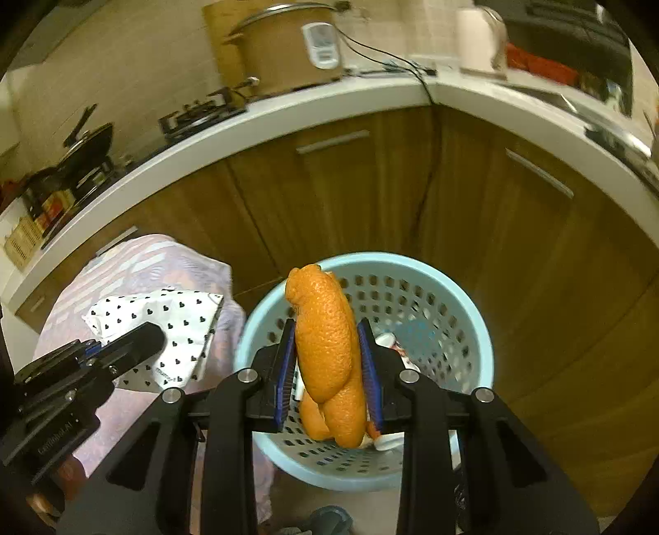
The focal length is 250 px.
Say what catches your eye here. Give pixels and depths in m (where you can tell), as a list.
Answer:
- slipper (330, 519)
- long orange peel (325, 342): 0.091 m

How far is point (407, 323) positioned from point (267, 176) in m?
0.356

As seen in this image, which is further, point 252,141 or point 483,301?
point 483,301

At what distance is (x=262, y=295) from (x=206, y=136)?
42.0cm

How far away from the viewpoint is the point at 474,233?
1.665 feet

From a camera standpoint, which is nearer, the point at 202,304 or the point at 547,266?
the point at 202,304

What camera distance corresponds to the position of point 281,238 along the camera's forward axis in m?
0.557

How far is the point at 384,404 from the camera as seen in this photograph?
0.225 ft

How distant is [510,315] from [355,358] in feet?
1.755

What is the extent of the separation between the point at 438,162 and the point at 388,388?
0.567 m

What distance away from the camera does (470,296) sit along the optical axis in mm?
610

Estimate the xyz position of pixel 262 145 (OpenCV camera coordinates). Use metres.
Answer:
(-0.117, -0.218, 0.399)

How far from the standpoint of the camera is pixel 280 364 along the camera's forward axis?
0.276 ft

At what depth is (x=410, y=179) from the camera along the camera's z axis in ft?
1.777

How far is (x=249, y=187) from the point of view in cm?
44.9

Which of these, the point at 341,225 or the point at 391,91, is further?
the point at 341,225

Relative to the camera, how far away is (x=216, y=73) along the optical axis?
25.32 inches

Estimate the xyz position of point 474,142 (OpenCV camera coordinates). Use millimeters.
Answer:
(278, -242, 383)
